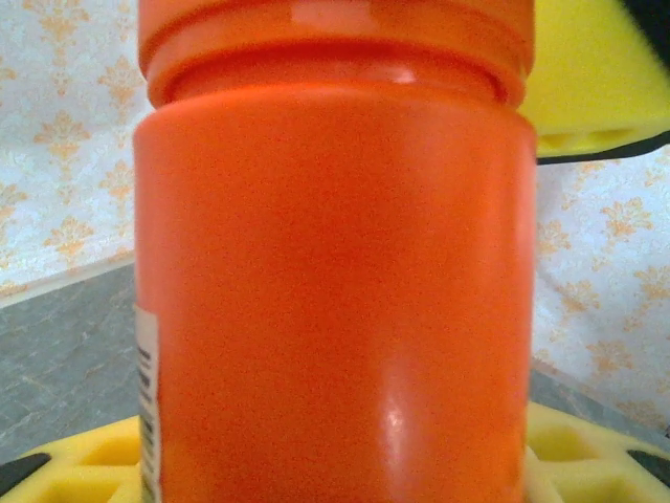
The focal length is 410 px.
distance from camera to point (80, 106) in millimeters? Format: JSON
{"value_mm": 454}
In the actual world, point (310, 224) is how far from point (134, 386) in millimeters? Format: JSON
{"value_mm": 404}
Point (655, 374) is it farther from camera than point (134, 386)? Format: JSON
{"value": true}
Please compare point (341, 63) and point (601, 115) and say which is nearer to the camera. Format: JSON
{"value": "point (341, 63)"}
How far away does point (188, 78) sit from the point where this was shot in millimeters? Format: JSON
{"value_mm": 52}
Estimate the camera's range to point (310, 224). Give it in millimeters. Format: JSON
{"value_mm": 44}
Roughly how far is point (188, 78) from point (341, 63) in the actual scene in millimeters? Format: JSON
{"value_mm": 20}
